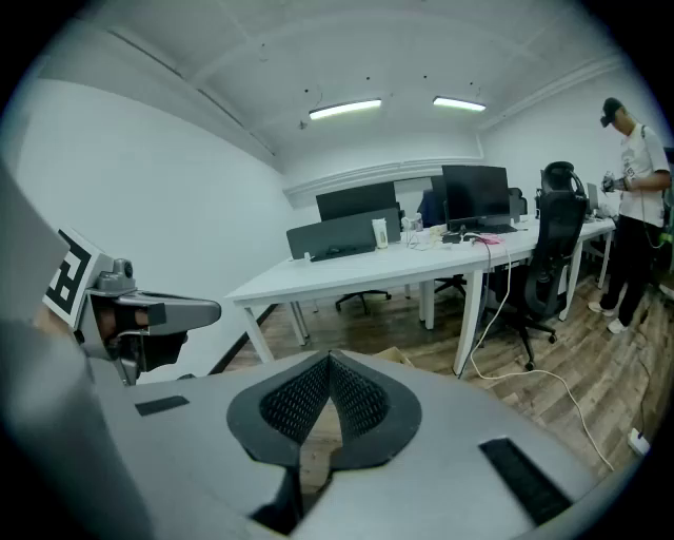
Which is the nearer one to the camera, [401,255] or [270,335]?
[401,255]

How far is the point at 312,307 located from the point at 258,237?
1265 mm

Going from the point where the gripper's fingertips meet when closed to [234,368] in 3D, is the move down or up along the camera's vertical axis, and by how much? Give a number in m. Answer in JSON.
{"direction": "down", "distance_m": 0.822}

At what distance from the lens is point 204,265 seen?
123.8 cm

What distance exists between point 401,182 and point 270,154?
3.228 m

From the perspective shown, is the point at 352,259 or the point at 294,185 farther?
the point at 294,185

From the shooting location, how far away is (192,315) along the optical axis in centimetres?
13.1

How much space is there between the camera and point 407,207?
3699 mm

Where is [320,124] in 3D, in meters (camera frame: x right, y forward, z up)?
(-0.337, 2.968, 3.474)

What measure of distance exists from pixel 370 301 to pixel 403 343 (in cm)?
82.1

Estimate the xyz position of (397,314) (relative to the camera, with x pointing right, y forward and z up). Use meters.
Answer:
(0.638, 1.547, -0.429)

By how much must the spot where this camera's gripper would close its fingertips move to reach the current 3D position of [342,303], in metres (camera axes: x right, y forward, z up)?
(0.107, 1.946, -0.342)

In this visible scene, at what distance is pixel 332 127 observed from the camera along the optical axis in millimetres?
2976

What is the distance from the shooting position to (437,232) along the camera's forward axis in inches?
44.03

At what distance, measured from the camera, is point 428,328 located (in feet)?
4.042

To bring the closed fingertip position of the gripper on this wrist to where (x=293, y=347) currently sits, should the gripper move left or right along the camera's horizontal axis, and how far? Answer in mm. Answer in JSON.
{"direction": "left", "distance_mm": 384}

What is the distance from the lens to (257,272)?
2.023 metres

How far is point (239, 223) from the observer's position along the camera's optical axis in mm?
1798

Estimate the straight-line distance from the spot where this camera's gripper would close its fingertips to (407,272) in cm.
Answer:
55.9

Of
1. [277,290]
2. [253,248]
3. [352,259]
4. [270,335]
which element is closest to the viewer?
[277,290]

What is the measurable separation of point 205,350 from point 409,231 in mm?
2276

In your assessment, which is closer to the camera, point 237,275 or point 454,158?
point 237,275

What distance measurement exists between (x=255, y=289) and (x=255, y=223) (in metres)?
1.784

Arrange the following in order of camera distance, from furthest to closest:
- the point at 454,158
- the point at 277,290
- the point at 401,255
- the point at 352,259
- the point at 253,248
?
the point at 454,158, the point at 253,248, the point at 352,259, the point at 401,255, the point at 277,290

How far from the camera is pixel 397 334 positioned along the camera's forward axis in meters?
1.276

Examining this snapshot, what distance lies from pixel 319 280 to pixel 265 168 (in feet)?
10.235

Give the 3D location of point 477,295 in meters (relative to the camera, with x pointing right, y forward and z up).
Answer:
(0.674, 0.606, -0.109)
